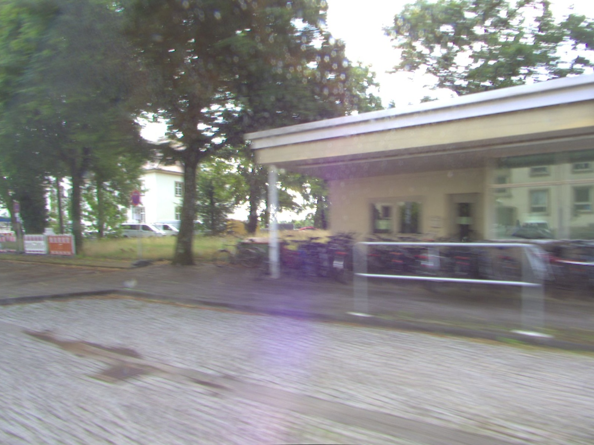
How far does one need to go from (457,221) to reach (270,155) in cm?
605

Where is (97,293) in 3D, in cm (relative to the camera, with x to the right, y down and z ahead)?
(-483, 167, 906)

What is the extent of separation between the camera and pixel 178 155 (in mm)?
13174

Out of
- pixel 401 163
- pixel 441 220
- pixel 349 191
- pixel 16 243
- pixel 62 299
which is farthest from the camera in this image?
pixel 16 243

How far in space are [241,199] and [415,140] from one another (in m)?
34.3

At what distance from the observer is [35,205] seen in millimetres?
27646

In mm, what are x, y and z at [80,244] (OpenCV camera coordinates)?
(-11123, 1110, 19349)

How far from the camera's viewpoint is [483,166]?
1053 cm

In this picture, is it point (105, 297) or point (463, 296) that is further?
point (105, 297)

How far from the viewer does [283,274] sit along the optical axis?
10549 millimetres

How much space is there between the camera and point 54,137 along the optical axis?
19903 mm

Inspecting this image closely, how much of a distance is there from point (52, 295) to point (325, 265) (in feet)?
22.0

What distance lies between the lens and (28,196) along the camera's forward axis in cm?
2771

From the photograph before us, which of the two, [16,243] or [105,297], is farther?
[16,243]

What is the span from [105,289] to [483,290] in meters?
8.76

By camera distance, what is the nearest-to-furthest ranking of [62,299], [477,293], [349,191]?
[477,293] → [62,299] → [349,191]

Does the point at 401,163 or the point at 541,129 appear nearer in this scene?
the point at 541,129

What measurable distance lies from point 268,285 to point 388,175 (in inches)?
228

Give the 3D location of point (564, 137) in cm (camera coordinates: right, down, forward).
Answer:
(508, -156, 672)

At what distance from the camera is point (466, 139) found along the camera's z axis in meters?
7.14

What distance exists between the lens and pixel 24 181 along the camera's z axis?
78.0 feet

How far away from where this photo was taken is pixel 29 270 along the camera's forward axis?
46.2 feet

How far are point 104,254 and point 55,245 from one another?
3924mm
